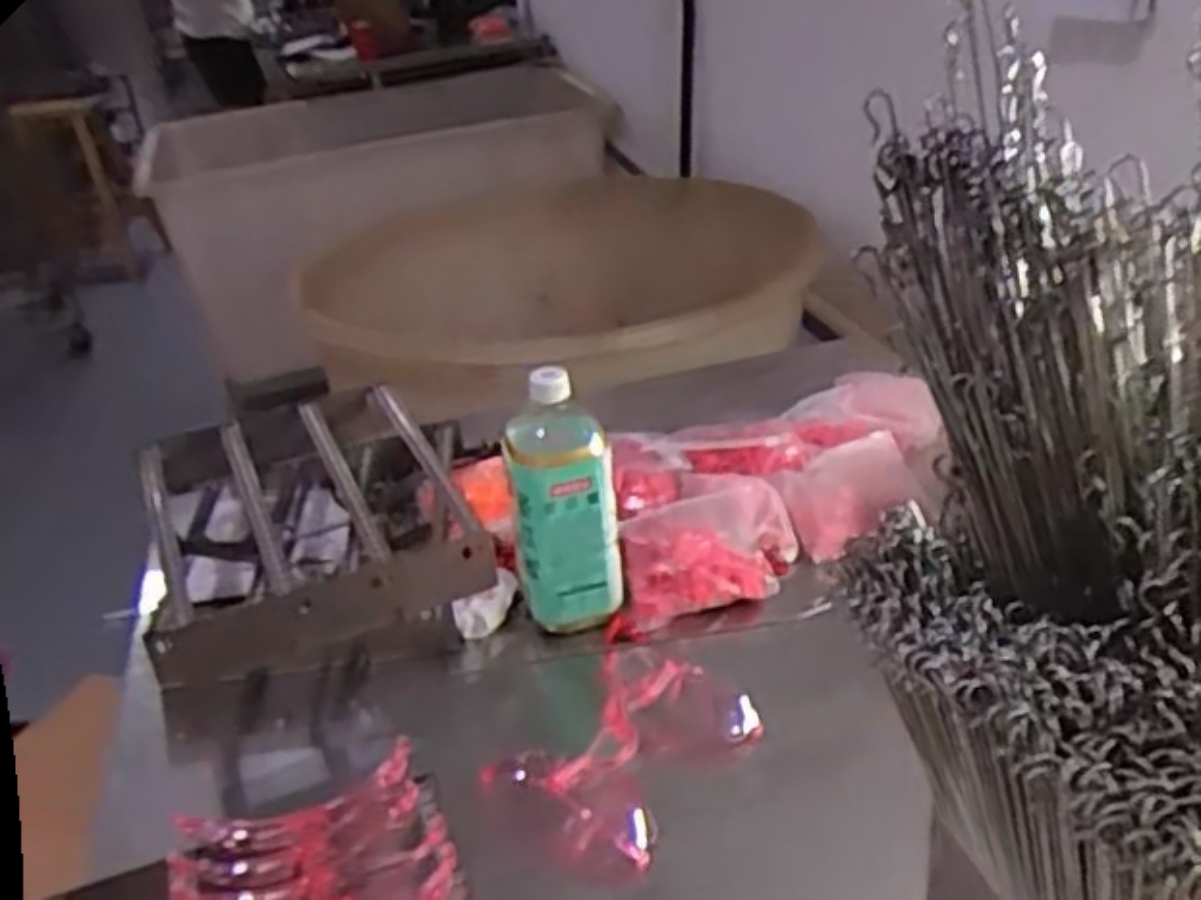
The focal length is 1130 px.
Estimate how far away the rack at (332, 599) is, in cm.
101.5
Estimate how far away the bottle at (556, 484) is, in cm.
92.5
